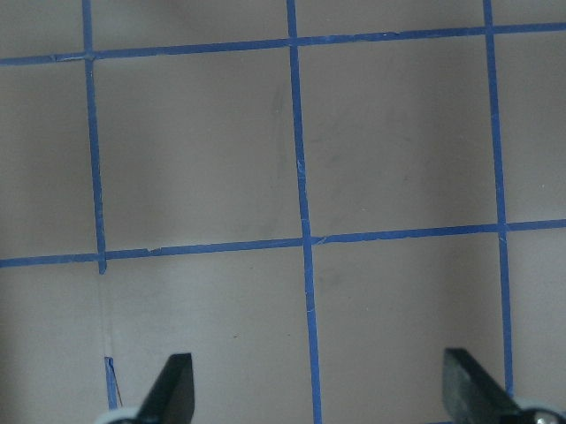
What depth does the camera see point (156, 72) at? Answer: 48.4 cm
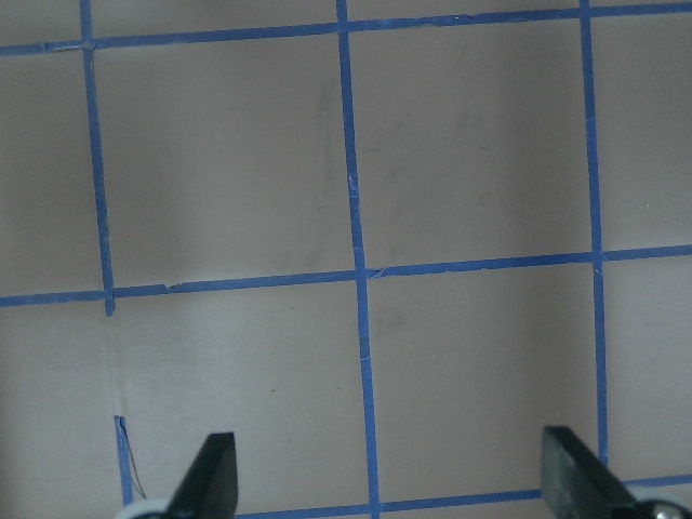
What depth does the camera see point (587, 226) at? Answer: 49.9 cm
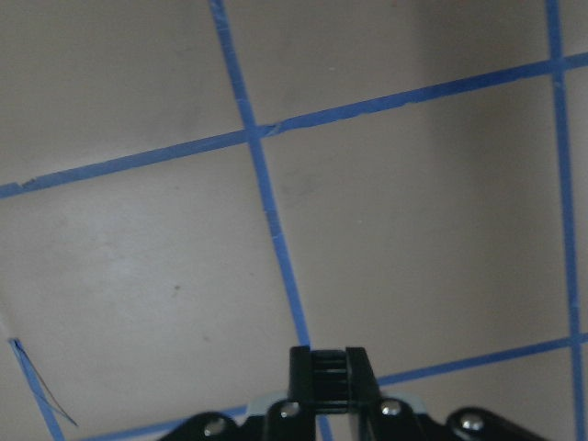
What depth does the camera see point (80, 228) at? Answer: 34.6 cm
